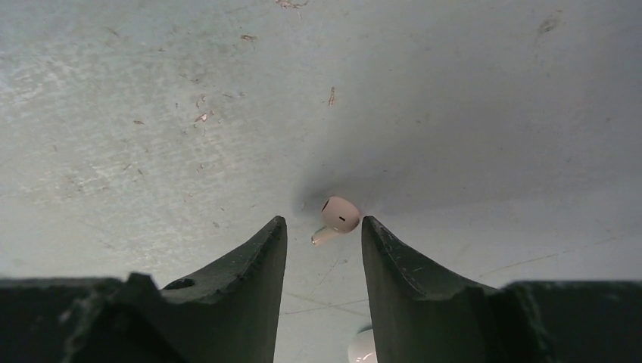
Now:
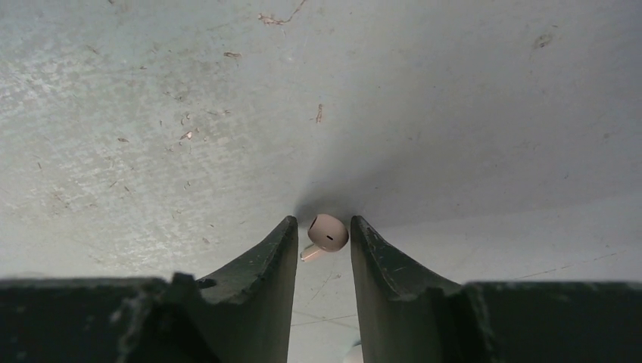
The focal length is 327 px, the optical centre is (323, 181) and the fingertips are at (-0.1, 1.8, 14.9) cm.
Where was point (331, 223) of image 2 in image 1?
[343, 205]
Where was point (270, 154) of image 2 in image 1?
[283, 137]
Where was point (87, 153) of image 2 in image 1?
[102, 136]
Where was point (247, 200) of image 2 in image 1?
[258, 183]
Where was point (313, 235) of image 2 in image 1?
[326, 216]
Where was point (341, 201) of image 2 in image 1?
[350, 184]
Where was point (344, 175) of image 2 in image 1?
[355, 158]
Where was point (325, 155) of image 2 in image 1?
[336, 137]
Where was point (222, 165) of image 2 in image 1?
[235, 147]
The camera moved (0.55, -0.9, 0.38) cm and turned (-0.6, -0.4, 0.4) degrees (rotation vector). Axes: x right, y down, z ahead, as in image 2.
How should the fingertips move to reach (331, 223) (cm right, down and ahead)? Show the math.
Match in image 1: (343, 205)
Lens distortion: small
Without the rotation = (343, 205) rotated by (0.6, 0.4, -0.4) degrees = (345, 201)
Shift in y = 201 - 223 = -22 px
Pixels from centre = 201 - 181 = 20 px
Depth = (focal length × move down - pixels from centre × move ahead) / shift = (327 × (-0.9) - 20 × 0.38) / (-22) = (-294.3 - 7.6) / (-22) = -301.9 / (-22) = 13.7 cm
Right of the camera = (x - centre x) × depth / focal length = (331 - 323) × 13.7 / 327 = 0.3 cm
Down from the camera = (y - centre y) × depth / focal length = (223 - 181) × 13.7 / 327 = 1.8 cm
Offset = (right, down, depth) - fingertips = (0.3, 1.8, 13.7) - (-0.1, 1.8, 14.9) = (0.4, 0.0, -1.2) cm
If I closed now, would that point be between the fingertips? yes
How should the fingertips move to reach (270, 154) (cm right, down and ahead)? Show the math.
Match in image 1: (283, 137)
Lens distortion: small
Without the rotation = (283, 137) rotated by (0.6, 0.4, -0.4) degrees = (285, 134)
Shift in y = 134 - 154 = -20 px
Pixels from centre = 134 - 181 = -47 px
Depth = (focal length × move down - pixels from centre × move ahead) / shift = (327 × (-0.9) - (-47) × 0.38) / (-20) = (-294.3 - (-17.86)) / (-20) = -276.44 / (-20) = 13.8 cm
Right of the camera = (x - centre x) × depth / focal length = (270 - 323) × 13.8 / 327 = -2.2 cm
Down from the camera = (y - centre y) × depth / focal length = (154 - 181) × 13.8 / 327 = -1.1 cm
Offset = (right, down, depth) - fingertips = (-2.2, -1.1, 13.8) - (-0.1, 1.8, 14.9) = (-2.1, -2.9, -1.1) cm
If I closed now, would that point be between the fingertips? no
